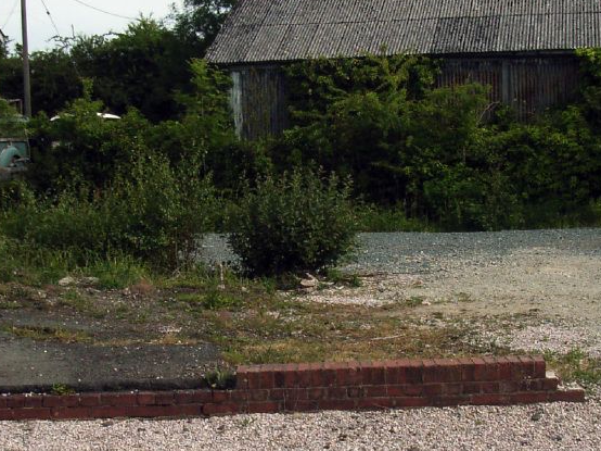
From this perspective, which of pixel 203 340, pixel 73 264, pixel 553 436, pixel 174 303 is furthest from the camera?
pixel 73 264

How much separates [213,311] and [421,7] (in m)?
17.5

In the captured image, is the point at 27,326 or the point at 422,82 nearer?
the point at 27,326

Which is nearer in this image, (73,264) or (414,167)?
(73,264)

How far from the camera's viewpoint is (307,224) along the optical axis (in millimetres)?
12144

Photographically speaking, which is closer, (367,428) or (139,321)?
(367,428)

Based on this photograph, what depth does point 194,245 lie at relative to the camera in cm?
1248

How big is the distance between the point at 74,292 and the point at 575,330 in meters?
4.49

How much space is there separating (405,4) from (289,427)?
2077 cm

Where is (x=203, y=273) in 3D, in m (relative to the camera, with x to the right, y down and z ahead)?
(-1.09, 0.54, 11.97)

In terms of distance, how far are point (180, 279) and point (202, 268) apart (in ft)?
3.09

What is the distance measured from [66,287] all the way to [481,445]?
5382 mm

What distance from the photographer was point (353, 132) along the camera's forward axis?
21605 millimetres

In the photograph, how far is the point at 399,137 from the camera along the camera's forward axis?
21.4 meters

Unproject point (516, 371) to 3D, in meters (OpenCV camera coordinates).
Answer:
(1.36, 0.92, 6.68)

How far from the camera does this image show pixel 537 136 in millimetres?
20795

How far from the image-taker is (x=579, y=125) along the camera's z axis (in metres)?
20.9

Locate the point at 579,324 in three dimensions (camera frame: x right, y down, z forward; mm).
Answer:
(2454, 869, 9354)

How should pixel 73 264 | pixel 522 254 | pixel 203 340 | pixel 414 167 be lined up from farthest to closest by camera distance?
pixel 414 167 > pixel 522 254 > pixel 73 264 > pixel 203 340

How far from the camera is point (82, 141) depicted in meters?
22.1

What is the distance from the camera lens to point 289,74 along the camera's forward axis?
2385 cm

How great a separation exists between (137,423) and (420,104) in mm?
15707

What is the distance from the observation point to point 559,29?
23642 millimetres
